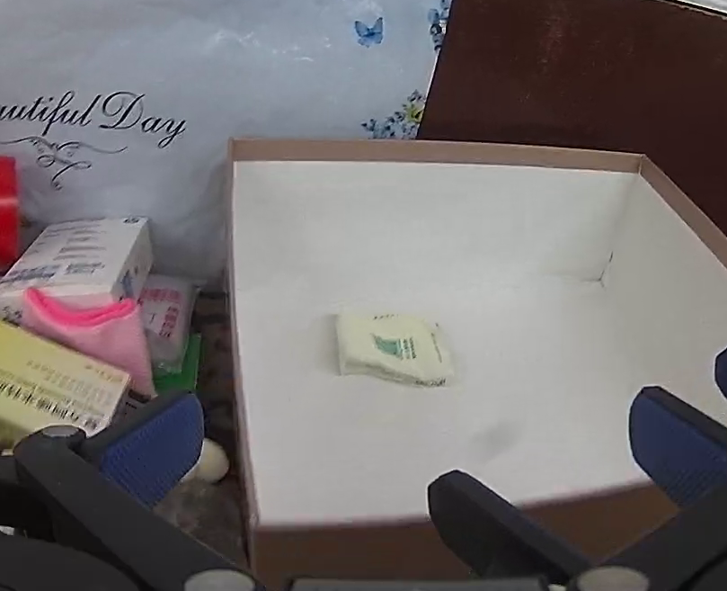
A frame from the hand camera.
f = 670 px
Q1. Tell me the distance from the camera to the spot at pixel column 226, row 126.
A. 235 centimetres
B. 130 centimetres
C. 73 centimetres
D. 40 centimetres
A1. D

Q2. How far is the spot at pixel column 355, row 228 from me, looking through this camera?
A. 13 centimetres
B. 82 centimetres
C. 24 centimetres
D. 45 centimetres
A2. D

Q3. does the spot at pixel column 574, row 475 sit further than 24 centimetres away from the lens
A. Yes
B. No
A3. A

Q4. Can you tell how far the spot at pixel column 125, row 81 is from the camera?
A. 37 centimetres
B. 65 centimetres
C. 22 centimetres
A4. A

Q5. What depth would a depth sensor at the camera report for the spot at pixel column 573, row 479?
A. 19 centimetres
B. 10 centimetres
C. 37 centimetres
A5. C

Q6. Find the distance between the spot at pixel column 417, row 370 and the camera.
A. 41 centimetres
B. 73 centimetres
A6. A

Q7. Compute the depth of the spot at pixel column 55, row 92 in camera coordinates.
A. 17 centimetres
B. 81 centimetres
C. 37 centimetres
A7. C

